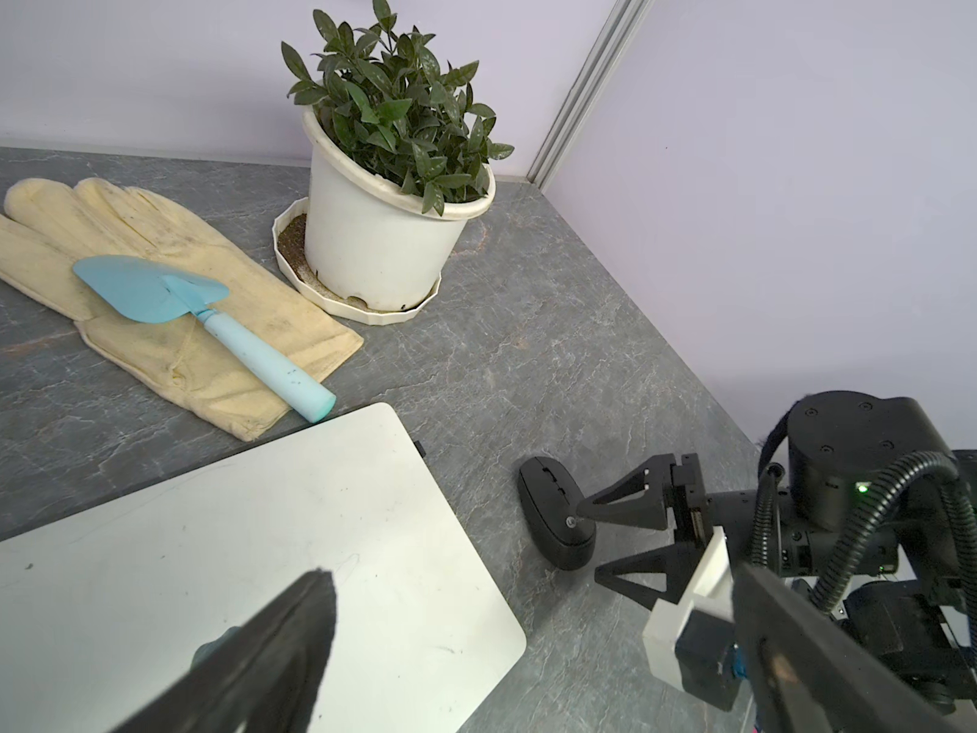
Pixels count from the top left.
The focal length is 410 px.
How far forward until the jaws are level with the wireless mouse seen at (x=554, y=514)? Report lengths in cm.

19.9

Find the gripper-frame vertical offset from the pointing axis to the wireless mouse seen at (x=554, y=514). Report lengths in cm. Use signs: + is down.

18.2

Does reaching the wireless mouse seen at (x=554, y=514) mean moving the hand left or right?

right

